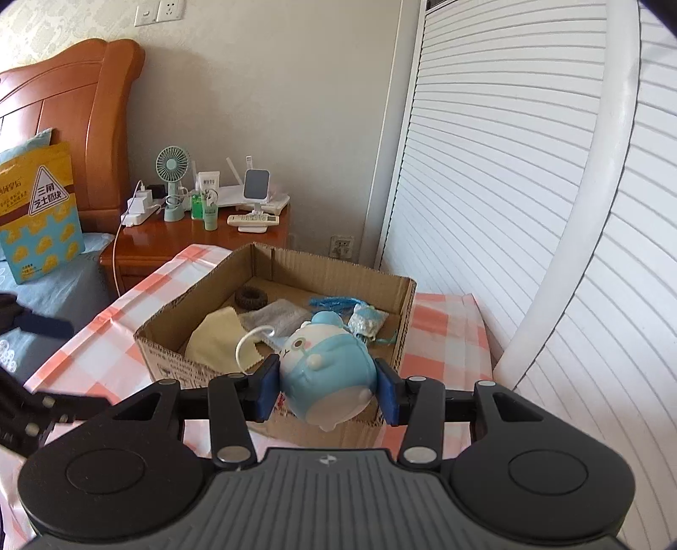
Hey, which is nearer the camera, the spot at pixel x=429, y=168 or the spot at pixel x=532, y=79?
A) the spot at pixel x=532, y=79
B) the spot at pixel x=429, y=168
A)
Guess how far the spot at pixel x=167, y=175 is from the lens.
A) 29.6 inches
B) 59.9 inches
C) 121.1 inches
A)
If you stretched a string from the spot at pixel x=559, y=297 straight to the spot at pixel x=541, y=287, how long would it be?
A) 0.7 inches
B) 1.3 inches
B)
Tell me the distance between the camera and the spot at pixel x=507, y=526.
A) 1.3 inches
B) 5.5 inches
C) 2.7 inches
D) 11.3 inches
A)
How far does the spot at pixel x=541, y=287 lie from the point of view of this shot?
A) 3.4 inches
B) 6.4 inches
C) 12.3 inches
C)
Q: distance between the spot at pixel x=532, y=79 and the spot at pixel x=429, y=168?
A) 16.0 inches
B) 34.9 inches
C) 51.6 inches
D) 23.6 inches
A)
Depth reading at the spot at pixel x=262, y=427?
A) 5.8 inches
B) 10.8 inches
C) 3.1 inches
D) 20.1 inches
B)
